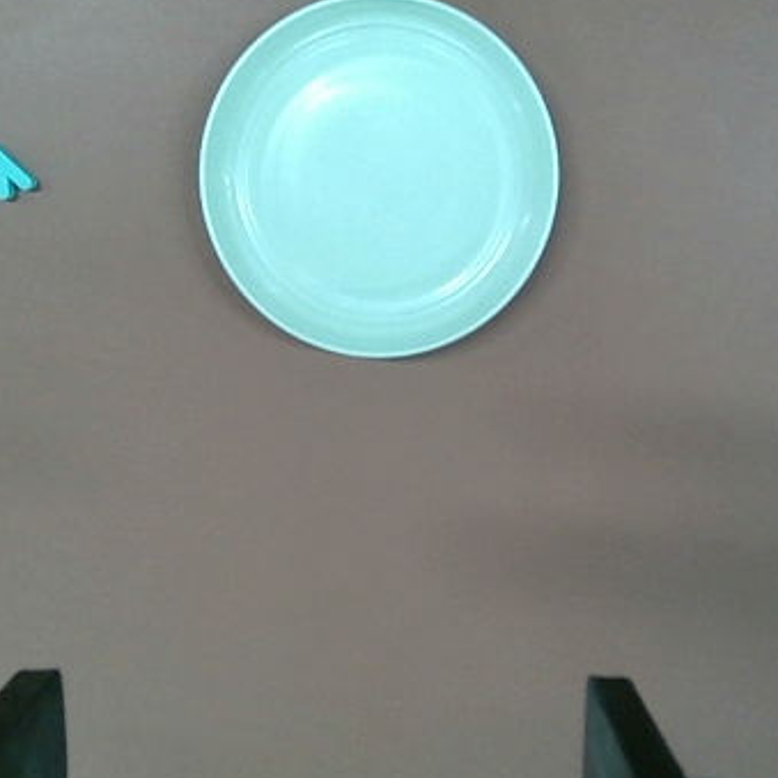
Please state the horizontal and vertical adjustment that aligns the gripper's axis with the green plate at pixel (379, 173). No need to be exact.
Correction is 1 centimeter right and 13 centimeters up.
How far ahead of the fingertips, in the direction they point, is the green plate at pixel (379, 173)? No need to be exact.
Approximately 36 centimeters.
